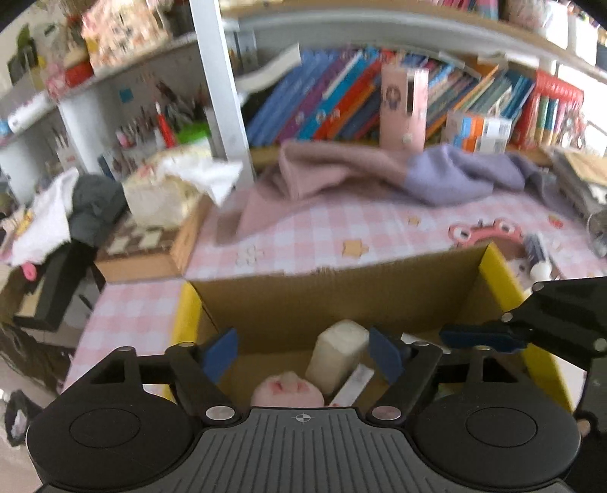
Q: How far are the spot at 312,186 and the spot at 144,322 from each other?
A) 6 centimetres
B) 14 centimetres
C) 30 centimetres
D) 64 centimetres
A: C
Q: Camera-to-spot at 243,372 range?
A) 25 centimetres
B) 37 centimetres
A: A
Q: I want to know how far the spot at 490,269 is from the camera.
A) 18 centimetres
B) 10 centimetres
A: A
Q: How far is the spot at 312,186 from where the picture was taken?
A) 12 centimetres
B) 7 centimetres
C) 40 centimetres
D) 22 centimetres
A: C
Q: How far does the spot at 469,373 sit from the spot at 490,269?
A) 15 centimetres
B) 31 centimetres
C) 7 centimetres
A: A
